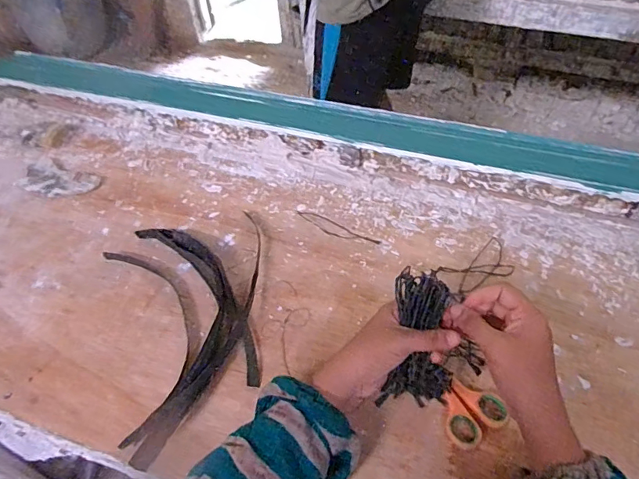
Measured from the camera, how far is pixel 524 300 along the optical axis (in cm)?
39.0

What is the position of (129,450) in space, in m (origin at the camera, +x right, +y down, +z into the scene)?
(-0.178, 0.198, 0.444)

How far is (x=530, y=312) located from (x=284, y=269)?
0.303 m

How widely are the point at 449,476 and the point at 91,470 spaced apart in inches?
31.76

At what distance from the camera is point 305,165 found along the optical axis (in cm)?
72.1

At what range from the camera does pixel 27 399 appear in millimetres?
489

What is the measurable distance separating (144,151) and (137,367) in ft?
1.327

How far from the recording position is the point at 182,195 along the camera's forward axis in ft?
2.266

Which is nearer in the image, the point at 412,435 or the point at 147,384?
the point at 412,435

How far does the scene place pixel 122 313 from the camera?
548 mm

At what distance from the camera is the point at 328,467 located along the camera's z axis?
1.306 ft

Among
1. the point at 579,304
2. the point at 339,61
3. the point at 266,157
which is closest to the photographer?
the point at 579,304

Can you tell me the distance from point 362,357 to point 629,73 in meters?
2.358

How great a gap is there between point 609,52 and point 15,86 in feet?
7.799

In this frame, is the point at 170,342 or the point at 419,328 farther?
the point at 170,342

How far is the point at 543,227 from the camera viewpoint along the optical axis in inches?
24.19

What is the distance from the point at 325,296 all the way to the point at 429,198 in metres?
0.224

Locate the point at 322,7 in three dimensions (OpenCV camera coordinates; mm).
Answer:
(8, -564, 1099)

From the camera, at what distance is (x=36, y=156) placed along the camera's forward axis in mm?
759

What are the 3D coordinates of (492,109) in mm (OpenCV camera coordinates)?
(882, -666, 2281)

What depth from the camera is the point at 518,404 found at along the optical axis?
0.370 m

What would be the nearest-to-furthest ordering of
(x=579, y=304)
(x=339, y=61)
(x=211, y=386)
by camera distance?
(x=211, y=386) < (x=579, y=304) < (x=339, y=61)
